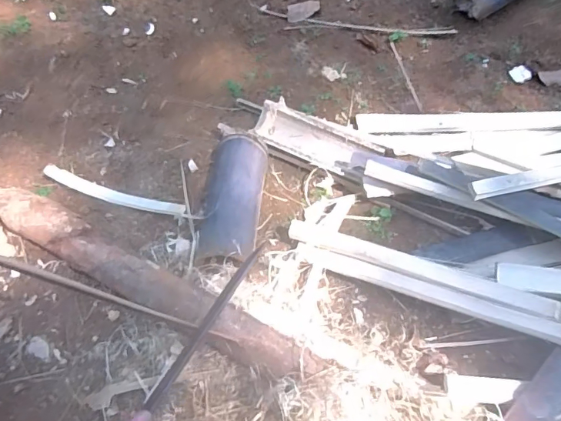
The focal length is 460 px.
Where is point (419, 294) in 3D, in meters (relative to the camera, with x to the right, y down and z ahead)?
(0.209, 0.127, 0.689)

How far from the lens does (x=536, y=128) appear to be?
0.91 metres

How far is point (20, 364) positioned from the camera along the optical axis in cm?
64.0

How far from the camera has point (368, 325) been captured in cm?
71.5

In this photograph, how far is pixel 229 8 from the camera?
109.9 cm

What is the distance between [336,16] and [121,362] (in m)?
0.89

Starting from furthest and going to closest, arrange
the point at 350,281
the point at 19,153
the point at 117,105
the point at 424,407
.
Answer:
the point at 117,105, the point at 19,153, the point at 350,281, the point at 424,407

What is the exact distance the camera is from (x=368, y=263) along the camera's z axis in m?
0.72

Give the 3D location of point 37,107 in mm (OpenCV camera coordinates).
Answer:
(-482, -204, 904)

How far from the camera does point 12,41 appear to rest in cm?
99.0

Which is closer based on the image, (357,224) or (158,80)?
(357,224)

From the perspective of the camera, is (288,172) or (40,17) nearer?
(288,172)

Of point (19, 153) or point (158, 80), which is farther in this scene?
point (158, 80)

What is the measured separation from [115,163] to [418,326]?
0.59 meters

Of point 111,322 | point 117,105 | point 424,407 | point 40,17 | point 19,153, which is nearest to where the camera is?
point 424,407

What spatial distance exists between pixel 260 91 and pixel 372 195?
1.097 ft

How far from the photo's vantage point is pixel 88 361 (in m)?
0.65

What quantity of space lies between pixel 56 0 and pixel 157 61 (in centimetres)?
31.2

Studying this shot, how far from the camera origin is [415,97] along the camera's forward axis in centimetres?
96.8

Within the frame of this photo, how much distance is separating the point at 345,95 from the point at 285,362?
1.920ft

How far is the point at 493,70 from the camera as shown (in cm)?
102.9

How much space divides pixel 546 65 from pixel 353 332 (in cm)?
80.2

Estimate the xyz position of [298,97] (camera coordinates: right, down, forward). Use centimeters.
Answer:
(3.9, -23.8, 96.5)
